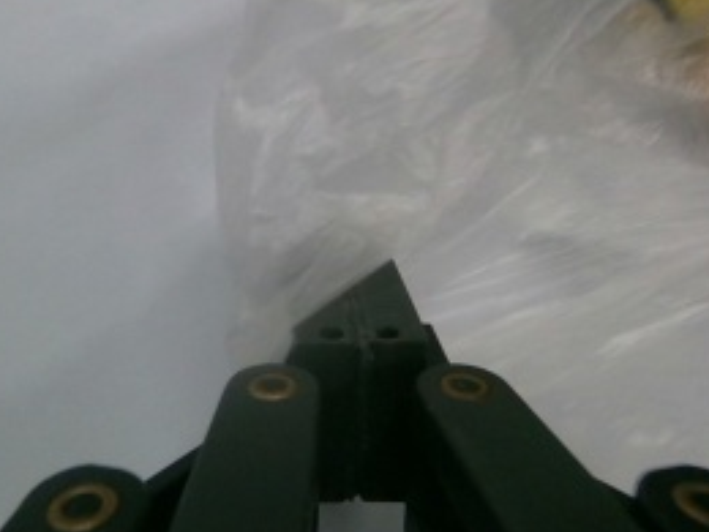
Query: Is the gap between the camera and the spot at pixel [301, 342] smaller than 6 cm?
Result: Nope.
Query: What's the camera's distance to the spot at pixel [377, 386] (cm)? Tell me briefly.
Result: Along the camera's viewing axis, the spot at pixel [377, 386] is 8.0 cm out.
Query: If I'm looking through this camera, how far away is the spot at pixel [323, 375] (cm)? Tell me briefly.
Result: From the lens, the spot at pixel [323, 375] is about 8.0 cm away.
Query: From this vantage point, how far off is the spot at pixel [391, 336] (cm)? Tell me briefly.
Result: The spot at pixel [391, 336] appears at a camera distance of 8.5 cm.
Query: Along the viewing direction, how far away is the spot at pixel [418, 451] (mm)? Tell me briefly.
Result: Seen from the camera, the spot at pixel [418, 451] lies at a depth of 75 mm.
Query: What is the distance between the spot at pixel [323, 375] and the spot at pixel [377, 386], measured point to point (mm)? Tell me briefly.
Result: From the spot at pixel [323, 375] to the spot at pixel [377, 386] it is 7 mm.
